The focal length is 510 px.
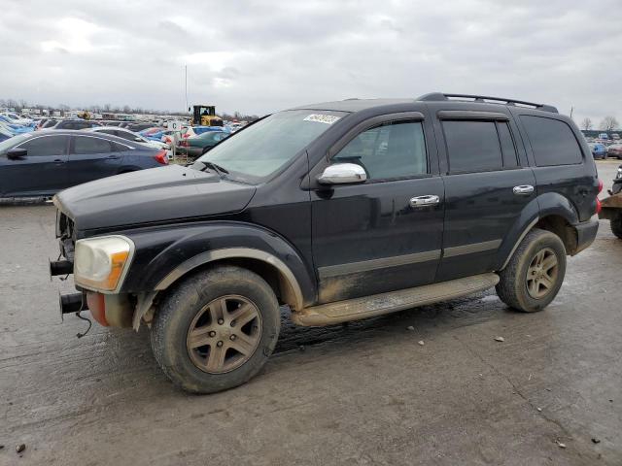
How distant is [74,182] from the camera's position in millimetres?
10344

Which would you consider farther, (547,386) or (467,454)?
(547,386)

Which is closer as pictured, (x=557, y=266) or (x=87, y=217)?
(x=87, y=217)

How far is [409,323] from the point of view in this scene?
462cm

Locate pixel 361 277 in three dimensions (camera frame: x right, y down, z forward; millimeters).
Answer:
(369, 326, 3779)

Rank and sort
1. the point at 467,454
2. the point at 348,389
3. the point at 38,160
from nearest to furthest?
the point at 467,454 → the point at 348,389 → the point at 38,160

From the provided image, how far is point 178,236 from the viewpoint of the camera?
10.1ft

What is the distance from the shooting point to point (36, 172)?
9953 mm

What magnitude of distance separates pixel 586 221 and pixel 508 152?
1.29m

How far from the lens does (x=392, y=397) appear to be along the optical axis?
3.35 meters

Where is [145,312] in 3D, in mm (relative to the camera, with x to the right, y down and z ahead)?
(-995, 476, 3082)

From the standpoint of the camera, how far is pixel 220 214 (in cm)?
324

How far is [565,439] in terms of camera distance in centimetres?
297

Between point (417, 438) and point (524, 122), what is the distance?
10.5 ft

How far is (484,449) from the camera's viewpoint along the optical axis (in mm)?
2846

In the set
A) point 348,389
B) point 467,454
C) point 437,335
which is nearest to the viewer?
point 467,454

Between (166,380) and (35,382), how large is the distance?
0.85m

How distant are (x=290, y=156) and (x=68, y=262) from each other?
1729 mm

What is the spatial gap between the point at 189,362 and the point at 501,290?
3.05 meters

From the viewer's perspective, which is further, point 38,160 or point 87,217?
point 38,160

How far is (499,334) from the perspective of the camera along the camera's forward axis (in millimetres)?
4441

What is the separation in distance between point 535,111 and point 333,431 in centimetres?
371

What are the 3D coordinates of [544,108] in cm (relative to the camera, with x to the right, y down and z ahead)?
(237, -127, 520)
